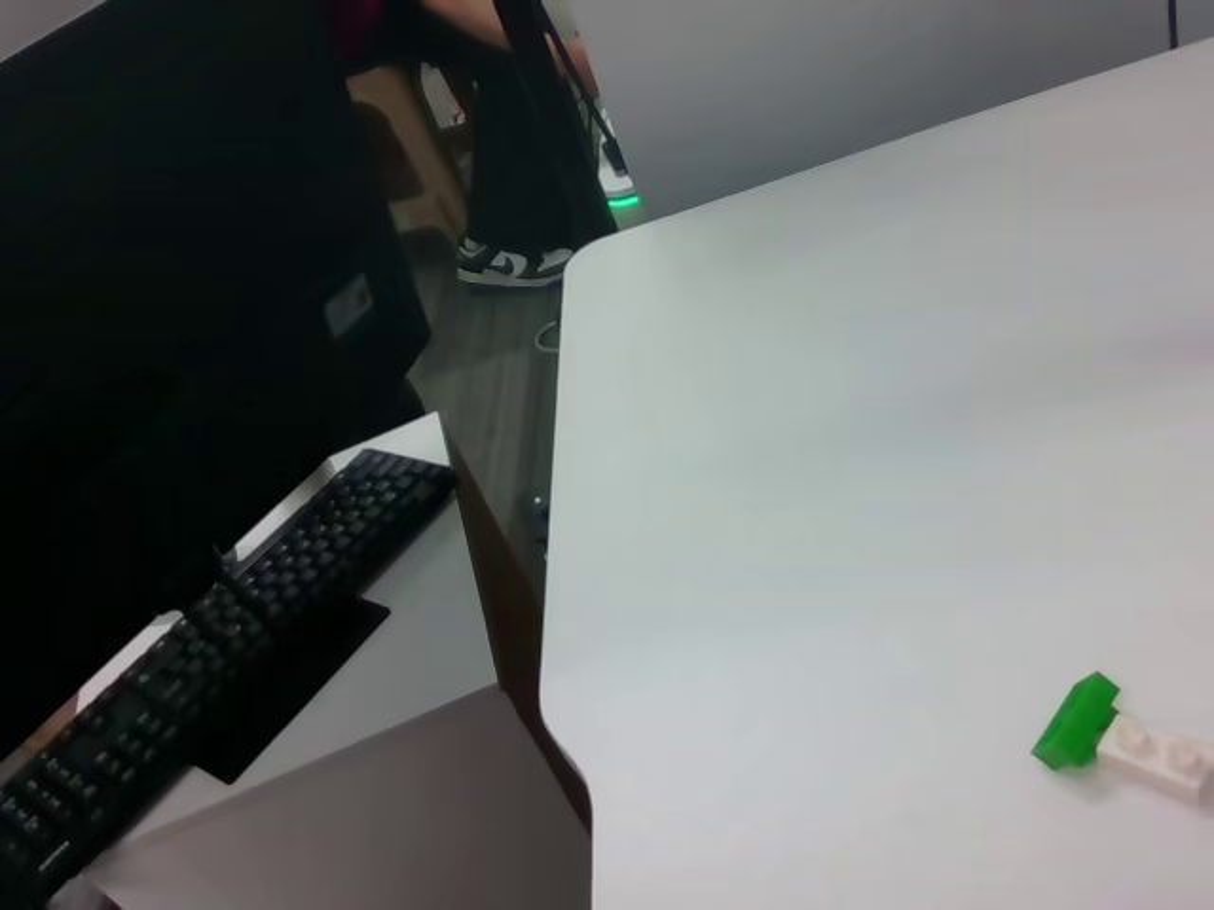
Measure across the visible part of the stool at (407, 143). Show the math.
Real size ≈ 35.3 cm
Edge pixels: (380, 66), (437, 229)
Size in the image = √((437 - 380)² + (229 - 66)²) = 173 px
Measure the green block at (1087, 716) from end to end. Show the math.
Real size ≈ 3.4 cm
Edge pixels: (1054, 768), (1111, 680)
Size in the image = √((1111 - 1054)² + (768 - 680)²) = 105 px
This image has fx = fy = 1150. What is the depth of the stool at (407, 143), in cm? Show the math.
Distance from the camera = focal length × real size / size in the image = 1150 × 35.3 / 173 = 234.7 cm
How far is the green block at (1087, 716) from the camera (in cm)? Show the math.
Distance from the camera = focal length × real size / size in the image = 1150 × 3.4 / 105 = 37.2 cm
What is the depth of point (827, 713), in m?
0.420
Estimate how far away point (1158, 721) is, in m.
0.373
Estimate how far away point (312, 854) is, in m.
0.834
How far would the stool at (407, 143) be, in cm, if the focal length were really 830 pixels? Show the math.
Distance from the camera = focal length × real size / size in the image = 830 × 35.3 / 173 = 169.4 cm
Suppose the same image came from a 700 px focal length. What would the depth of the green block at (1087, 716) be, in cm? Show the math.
Distance from the camera = focal length × real size / size in the image = 700 × 3.4 / 105 = 22.7 cm
